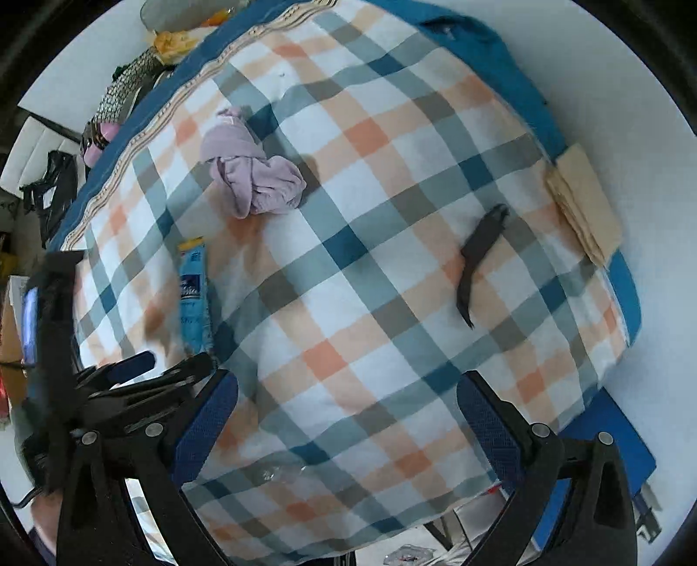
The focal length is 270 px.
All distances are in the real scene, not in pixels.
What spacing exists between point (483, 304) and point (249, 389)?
0.219 metres

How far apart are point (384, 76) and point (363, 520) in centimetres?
45.0

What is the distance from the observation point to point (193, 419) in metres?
0.067

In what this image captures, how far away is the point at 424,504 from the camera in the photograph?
21.0 centimetres

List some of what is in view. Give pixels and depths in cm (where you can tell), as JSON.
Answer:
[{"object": "crumpled lilac cloth", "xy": [253, 174], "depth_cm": 18.5}, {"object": "checked blanket", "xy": [392, 279], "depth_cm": 21.5}, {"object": "dark sock", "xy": [477, 257], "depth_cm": 20.8}, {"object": "folded tan cloth", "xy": [584, 209]}]

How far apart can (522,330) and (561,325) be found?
0.053 meters

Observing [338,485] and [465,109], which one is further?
[338,485]

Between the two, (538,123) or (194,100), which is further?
(194,100)

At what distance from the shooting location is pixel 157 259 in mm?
221

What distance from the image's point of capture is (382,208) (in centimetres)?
21.2

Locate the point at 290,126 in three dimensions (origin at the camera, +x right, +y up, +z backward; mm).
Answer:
(-49, 149, -200)

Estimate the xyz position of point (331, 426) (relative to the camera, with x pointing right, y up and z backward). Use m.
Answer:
(-0.013, -0.115, -0.217)

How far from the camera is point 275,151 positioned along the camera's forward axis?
206mm

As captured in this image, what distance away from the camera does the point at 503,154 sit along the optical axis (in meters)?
0.189

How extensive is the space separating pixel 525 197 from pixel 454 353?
0.159 m

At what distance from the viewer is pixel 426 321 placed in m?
0.214

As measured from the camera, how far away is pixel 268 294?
0.721ft
